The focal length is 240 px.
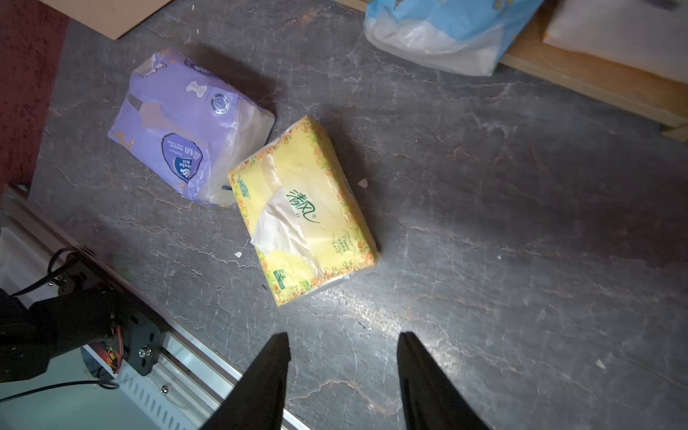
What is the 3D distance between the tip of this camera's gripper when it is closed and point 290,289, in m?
0.11

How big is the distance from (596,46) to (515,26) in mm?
60

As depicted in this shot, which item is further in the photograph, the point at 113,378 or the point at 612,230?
the point at 113,378

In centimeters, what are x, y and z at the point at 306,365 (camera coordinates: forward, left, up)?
(24.7, 3.4, -14.8)

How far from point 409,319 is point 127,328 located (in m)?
0.35

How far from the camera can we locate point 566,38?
0.506 feet

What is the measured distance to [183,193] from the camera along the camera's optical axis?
0.756 ft

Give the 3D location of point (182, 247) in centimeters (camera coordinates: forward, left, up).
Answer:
(29.6, 19.3, -4.2)

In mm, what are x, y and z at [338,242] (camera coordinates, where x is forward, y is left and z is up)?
(182, 1, -22)

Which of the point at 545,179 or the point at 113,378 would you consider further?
the point at 113,378

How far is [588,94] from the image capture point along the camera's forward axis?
0.17 m

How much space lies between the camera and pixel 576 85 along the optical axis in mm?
170

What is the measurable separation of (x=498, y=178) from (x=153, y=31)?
0.43 m

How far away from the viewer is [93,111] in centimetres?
34.6

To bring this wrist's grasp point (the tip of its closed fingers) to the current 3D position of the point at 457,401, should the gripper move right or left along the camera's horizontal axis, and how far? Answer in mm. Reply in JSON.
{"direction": "right", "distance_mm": 30}

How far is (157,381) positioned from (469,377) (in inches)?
14.16

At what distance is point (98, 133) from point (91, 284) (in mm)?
197

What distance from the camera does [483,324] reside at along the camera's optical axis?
199 mm

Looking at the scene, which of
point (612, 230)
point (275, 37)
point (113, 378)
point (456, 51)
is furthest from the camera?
point (113, 378)

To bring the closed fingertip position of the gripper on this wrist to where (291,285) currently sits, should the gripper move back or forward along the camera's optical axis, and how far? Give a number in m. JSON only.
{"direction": "forward", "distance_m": 0.101}

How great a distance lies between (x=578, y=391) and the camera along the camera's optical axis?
18.1 cm

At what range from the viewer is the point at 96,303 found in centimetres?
30.0

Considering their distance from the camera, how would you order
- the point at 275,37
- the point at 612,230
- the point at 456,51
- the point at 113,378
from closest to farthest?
the point at 456,51 → the point at 612,230 → the point at 275,37 → the point at 113,378

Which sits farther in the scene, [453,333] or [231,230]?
[231,230]

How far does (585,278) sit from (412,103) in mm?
184

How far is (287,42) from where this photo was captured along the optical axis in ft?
0.83

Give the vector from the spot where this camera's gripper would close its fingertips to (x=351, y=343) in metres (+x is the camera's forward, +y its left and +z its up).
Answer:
(0.138, -0.011, -0.069)
